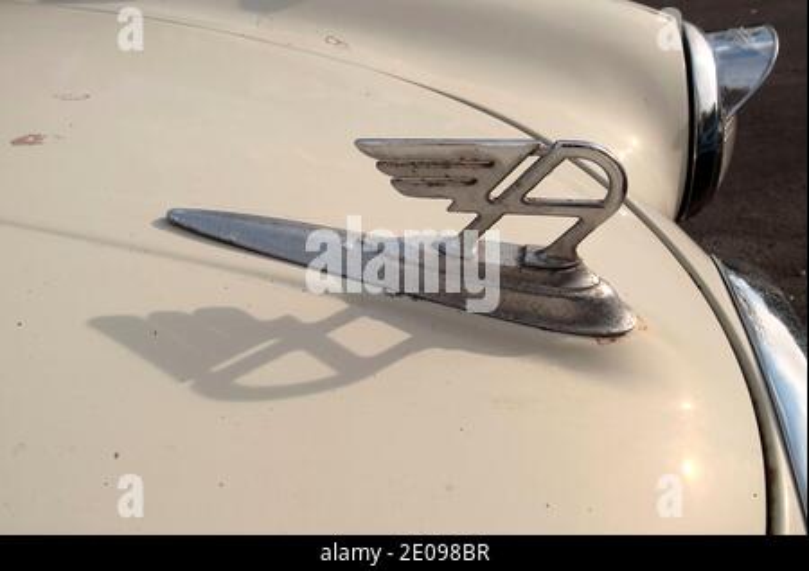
Question: Verify: the chrome trim strip at x=498, y=270 has smaller depth from the camera than the point at x=624, y=112.
Answer: yep

Question: the camera and the point at x=182, y=331 more than 980 mm apart?
Answer: nope

Question: Give the 3D distance separating the car hood ornament at x=466, y=189 and the chrome trim strip at x=498, y=270.
Answer: 44 mm

